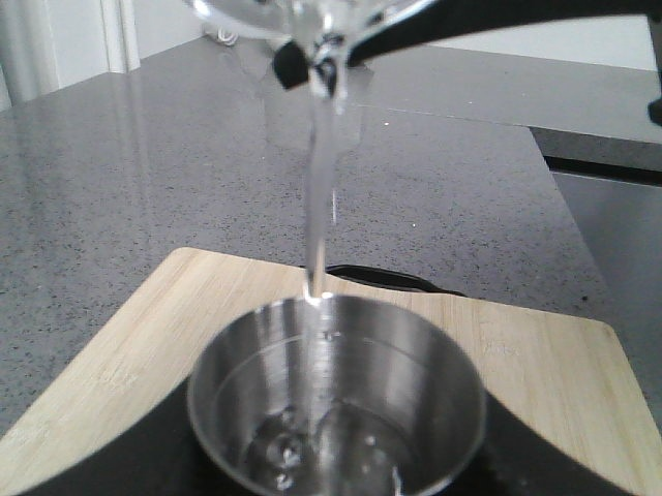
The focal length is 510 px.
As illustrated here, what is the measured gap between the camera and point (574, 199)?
0.732 metres

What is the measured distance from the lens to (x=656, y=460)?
22.2cm

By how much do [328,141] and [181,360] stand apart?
0.558 ft

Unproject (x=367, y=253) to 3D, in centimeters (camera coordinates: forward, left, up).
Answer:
(38.7, -2.7, -2.0)

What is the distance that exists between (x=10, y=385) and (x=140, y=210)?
0.617ft

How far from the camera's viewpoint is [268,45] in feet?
3.460

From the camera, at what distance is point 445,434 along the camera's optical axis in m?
0.094

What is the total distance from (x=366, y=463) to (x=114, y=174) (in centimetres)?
43.9

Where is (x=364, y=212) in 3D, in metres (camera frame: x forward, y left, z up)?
(0.445, -0.029, 0.013)

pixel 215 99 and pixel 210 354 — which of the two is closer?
pixel 210 354

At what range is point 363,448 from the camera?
99 mm

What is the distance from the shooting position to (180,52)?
93.0 cm

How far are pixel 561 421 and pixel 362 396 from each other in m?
0.175

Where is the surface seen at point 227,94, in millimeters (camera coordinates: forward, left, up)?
(727, 149, 189)

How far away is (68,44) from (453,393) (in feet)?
2.454

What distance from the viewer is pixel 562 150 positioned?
0.714 m

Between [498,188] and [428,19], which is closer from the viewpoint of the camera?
[428,19]

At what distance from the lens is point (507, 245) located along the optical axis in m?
0.415

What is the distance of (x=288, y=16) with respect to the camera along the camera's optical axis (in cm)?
10.5

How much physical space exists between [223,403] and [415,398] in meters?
0.037

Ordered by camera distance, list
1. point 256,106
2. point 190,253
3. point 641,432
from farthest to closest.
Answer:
point 256,106 > point 190,253 > point 641,432

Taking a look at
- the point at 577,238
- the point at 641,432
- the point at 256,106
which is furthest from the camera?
the point at 256,106

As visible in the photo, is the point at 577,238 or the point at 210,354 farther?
the point at 577,238
